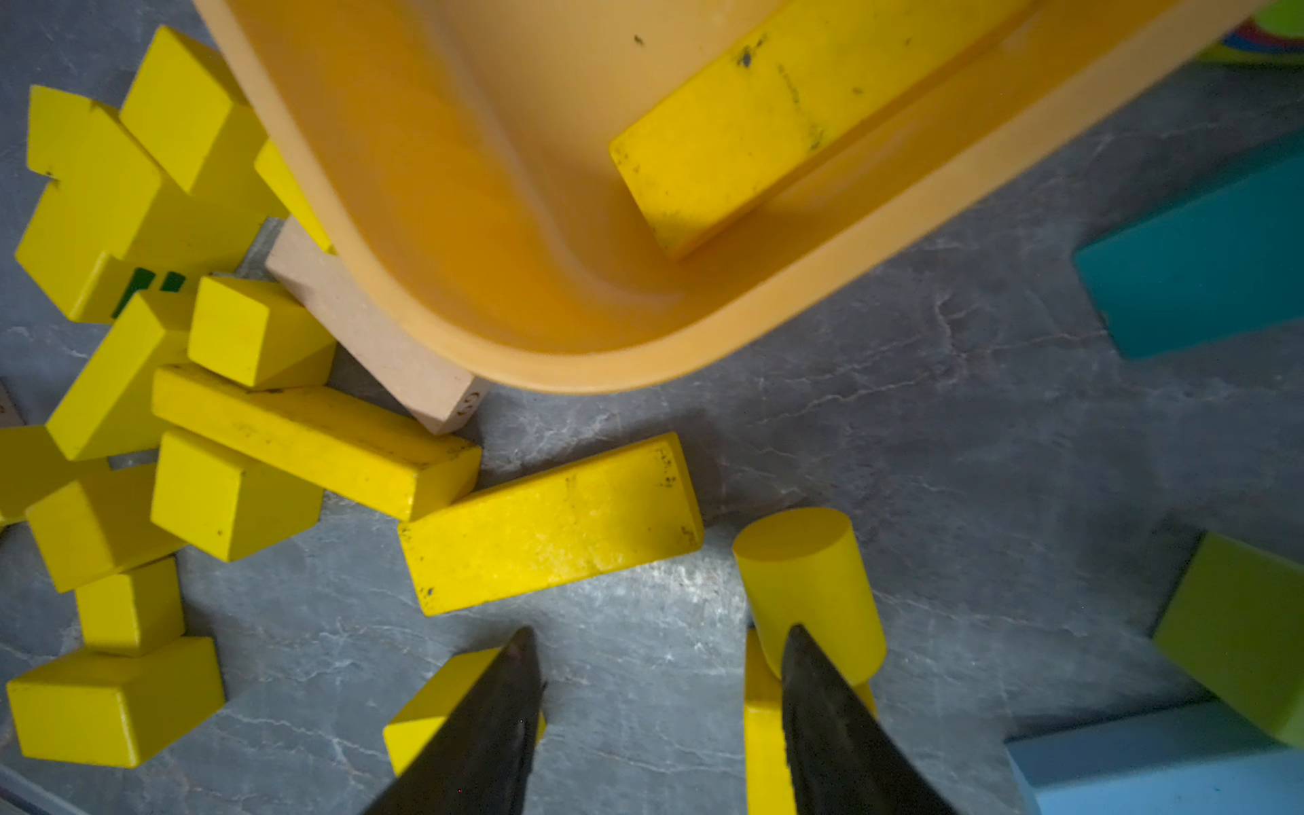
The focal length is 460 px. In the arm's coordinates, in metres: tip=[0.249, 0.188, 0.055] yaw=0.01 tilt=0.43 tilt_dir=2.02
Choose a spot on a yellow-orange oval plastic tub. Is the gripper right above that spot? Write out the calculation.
Yellow-orange oval plastic tub: pixel (441, 114)
Going straight down, the gripper lands at: (685, 565)
Error right in the image ≈ -0.064 m
Error up in the image ≈ 0.119 m
Image right, in the arm's axes = (cos(yaw), sin(yaw)) = (cos(0.01), sin(0.01)) = (1.000, 0.010)
Image up, in the arm's axes = (-sin(yaw), cos(yaw)) = (-0.010, 1.000)
Move = error right · image right + error up · image up = -0.064 · (1.000, 0.010) + 0.119 · (-0.010, 1.000) = (-0.065, 0.118) m
Goal = tip + move = (0.249, 0.188) + (-0.065, 0.118) = (0.184, 0.306) m
Distance to move = √((-0.065)² + 0.118²) = 0.135 m
Lined up (within 0.02 m)? 0.135 ≥ 0.02, so no
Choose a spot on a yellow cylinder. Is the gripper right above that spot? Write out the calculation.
Yellow cylinder: pixel (799, 553)
Going straight down, the gripper lands at: (685, 565)
Error right in the image ≈ 0.030 m
Error up in the image ≈ 0.017 m
Image right, in the arm's axes = (cos(yaw), sin(yaw)) = (cos(0.01), sin(0.01)) = (1.000, 0.010)
Image up, in the arm's axes = (-sin(yaw), cos(yaw)) = (-0.010, 1.000)
Move = error right · image right + error up · image up = 0.030 · (1.000, 0.010) + 0.017 · (-0.010, 1.000) = (0.030, 0.017) m
Goal = tip + move = (0.249, 0.188) + (0.030, 0.017) = (0.279, 0.205) m
Distance to move = √(0.030² + 0.017²) = 0.034 m
Lined up (within 0.02 m)? 0.034 ≥ 0.02, so no
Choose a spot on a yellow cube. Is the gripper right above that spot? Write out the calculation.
Yellow cube: pixel (228, 502)
Going straight down, the gripper lands at: (685, 565)
Error right in the image ≈ -0.129 m
Error up in the image ≈ 0.018 m
Image right, in the arm's axes = (cos(yaw), sin(yaw)) = (cos(0.01), sin(0.01)) = (1.000, 0.010)
Image up, in the arm's axes = (-sin(yaw), cos(yaw)) = (-0.010, 1.000)
Move = error right · image right + error up · image up = -0.129 · (1.000, 0.010) + 0.018 · (-0.010, 1.000) = (-0.129, 0.017) m
Goal = tip + move = (0.249, 0.188) + (-0.129, 0.017) = (0.120, 0.205) m
Distance to move = √((-0.129)² + 0.017²) = 0.130 m
Lined up (within 0.02 m)? 0.130 ≥ 0.02, so no
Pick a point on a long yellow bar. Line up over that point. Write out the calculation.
Long yellow bar: pixel (355, 448)
Going straight down, the gripper lands at: (685, 565)
Error right in the image ≈ -0.085 m
Error up in the image ≈ 0.035 m
Image right, in the arm's axes = (cos(yaw), sin(yaw)) = (cos(0.01), sin(0.01)) = (1.000, 0.010)
Image up, in the arm's axes = (-sin(yaw), cos(yaw)) = (-0.010, 1.000)
Move = error right · image right + error up · image up = -0.085 · (1.000, 0.010) + 0.035 · (-0.010, 1.000) = (-0.085, 0.034) m
Goal = tip + move = (0.249, 0.188) + (-0.085, 0.034) = (0.164, 0.222) m
Distance to move = √((-0.085)² + 0.034²) = 0.092 m
Already lined up (within 0.02 m)? 0.092 ≥ 0.02, so no
